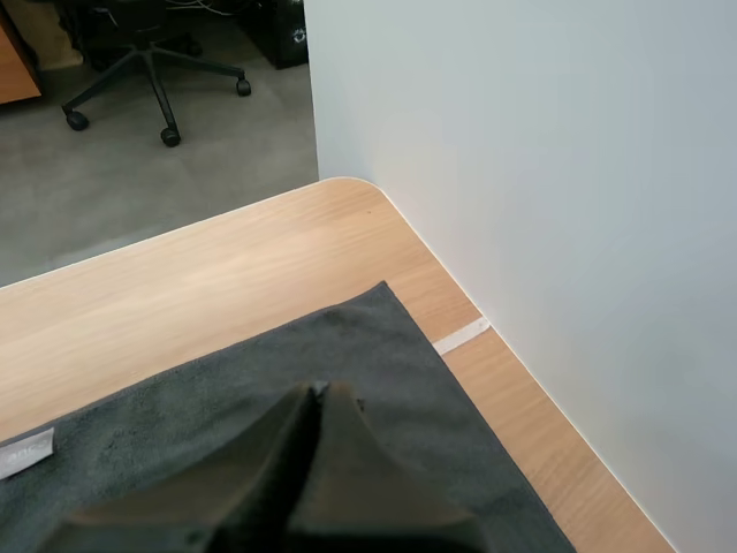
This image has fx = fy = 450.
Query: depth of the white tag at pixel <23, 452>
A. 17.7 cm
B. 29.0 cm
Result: B.
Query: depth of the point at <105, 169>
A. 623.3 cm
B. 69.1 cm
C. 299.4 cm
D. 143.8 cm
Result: D.
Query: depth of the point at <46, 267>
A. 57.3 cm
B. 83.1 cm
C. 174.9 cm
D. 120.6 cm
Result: D.
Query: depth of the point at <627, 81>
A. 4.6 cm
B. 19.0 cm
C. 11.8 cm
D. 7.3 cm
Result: B.
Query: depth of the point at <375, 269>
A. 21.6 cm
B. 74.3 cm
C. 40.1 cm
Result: C.
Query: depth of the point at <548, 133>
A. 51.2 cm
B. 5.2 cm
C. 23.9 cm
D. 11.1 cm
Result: C.
